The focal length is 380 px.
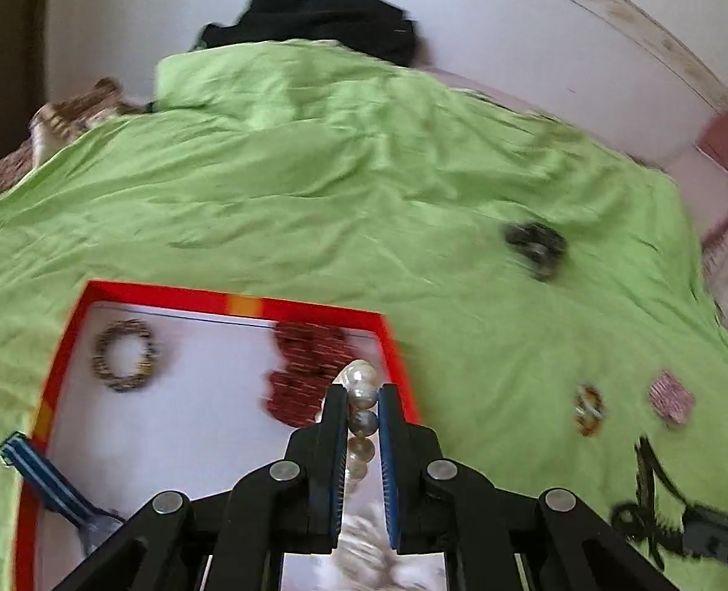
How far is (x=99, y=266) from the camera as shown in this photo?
29.7 cm

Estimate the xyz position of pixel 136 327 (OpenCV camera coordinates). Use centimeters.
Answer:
(-18.1, 2.6, 26.5)

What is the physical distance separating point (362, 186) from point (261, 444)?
0.411 meters

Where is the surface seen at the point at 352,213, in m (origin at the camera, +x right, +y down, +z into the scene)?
(-0.016, -0.109, 0.502)

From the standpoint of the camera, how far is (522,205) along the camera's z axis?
0.579 m

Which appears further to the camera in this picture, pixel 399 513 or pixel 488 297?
pixel 488 297

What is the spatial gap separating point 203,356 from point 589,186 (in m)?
0.665

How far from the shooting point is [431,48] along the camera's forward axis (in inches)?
28.07

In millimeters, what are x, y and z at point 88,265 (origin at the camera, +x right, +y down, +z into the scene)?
(-260, -29, 291)

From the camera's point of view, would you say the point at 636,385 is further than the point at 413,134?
No

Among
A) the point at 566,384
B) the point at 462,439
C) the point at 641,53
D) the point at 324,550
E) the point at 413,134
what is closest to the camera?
the point at 324,550

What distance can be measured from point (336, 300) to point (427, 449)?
0.964 feet

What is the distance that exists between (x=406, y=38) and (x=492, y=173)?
33.3 centimetres

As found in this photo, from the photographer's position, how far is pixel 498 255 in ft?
1.731

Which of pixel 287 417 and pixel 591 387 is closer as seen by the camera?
pixel 287 417

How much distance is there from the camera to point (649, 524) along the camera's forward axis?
0.828 ft

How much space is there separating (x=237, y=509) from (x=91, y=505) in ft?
0.598

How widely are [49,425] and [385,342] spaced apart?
0.279m

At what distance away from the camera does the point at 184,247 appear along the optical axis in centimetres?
35.3

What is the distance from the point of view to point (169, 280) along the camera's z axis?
0.322 meters

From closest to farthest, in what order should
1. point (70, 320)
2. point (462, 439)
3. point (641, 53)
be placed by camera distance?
point (70, 320) → point (462, 439) → point (641, 53)

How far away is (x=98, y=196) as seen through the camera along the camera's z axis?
0.373 meters

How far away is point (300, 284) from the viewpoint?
0.378 metres
